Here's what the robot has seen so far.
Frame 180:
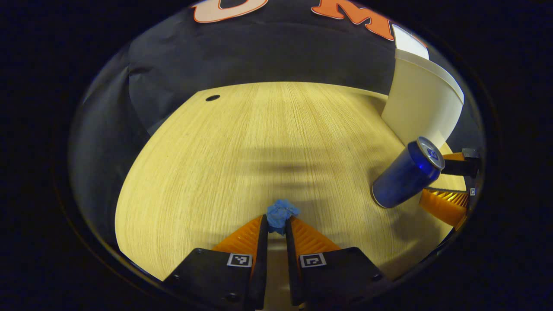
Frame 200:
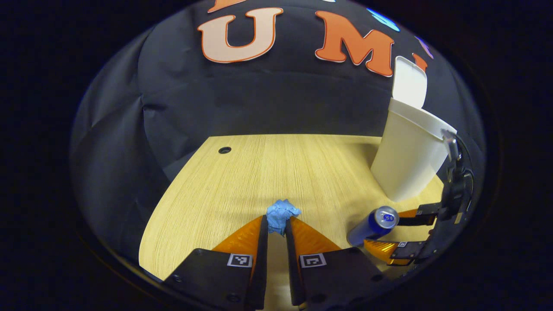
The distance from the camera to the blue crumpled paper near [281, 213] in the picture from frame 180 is 127 millimeters.
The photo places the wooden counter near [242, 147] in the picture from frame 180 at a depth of 233 millimeters.
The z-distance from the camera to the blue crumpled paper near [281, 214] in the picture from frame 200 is 129 millimeters.
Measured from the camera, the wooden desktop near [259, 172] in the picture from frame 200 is 399 millimeters away.
